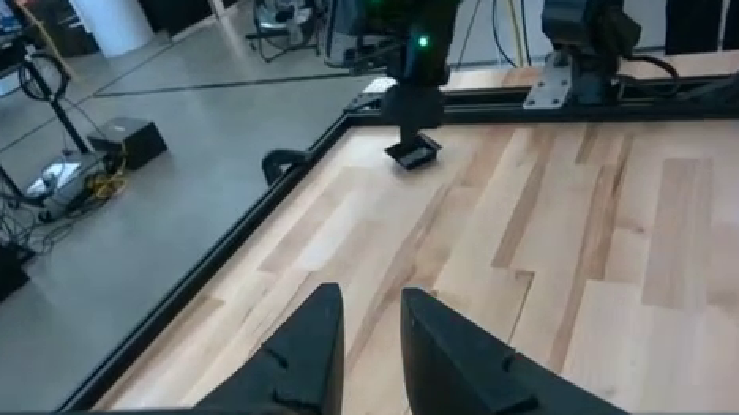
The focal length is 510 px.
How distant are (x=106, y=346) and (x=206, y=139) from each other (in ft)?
5.782

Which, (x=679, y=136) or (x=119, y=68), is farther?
(x=119, y=68)

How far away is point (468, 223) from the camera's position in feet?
1.871

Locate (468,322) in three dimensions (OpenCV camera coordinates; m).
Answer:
(0.017, 0.020, 0.089)

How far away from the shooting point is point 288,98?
3.534 metres

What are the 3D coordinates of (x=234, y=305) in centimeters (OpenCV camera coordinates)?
(-15.2, 11.0, 56.1)

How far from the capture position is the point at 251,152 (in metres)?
3.005

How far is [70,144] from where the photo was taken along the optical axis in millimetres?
3479

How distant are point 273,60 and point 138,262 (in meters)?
2.543

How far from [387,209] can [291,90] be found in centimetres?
320.5

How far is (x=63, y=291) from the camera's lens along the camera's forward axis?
2286 millimetres

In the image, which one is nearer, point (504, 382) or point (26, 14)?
point (504, 382)

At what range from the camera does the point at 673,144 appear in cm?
59.1

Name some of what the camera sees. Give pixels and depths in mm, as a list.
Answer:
- plate [414,155]: 700 mm

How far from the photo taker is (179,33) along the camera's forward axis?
17.890ft

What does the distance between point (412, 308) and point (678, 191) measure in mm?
525

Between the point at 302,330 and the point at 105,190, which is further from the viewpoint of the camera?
the point at 105,190

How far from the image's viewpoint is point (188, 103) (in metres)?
4.014
